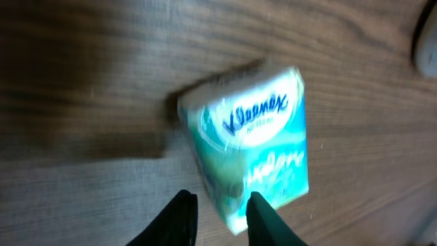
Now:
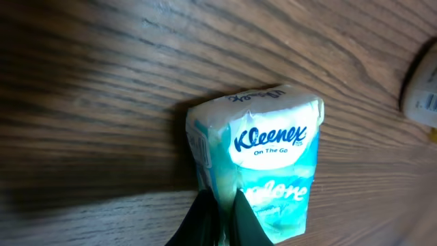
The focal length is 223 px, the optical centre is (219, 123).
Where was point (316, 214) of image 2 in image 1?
[330, 179]
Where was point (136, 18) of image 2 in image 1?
[128, 20]
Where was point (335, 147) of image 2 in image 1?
[340, 112]
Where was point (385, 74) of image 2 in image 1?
[388, 32]
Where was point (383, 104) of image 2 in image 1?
[391, 64]
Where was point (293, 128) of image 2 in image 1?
[273, 98]
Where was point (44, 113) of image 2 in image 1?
[70, 105]
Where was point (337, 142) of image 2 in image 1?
[342, 107]
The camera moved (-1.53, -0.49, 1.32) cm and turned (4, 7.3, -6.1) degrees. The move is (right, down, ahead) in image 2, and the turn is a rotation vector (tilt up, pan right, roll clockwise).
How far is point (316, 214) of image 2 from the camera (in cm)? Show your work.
Same point in image 1: (330, 179)
Lens distortion: small
With the camera's turn undone = (330, 179) rotated by (-4, -7.3, 6.1) degrees = (291, 202)
Disparity in x = 291 - 316 = -25 px
Pixels from centre = 291 - 219 = 72 px
Depth = (focal length * move right - pixels from centre * move ahead) / disparity = (223 * (-1.53) - 72 * 1.32) / (-25) = (-341.19 - 95.04) / (-25) = -436.23 / (-25) = 17.4 cm
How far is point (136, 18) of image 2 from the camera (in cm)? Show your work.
Same point in image 1: (128, 20)
Lens distortion: small
With the camera's turn undone = (128, 20) rotated by (-4, -7.3, 6.1) degrees = (108, 22)
Disparity in x = 108 - 136 = -28 px
Pixels from centre = 108 - 219 = -111 px
Depth = (focal length * move right - pixels from centre * move ahead) / disparity = (223 * (-1.53) - (-111) * 1.32) / (-28) = (-341.19 - (-146.52)) / (-28) = -194.67 / (-28) = 7.0 cm
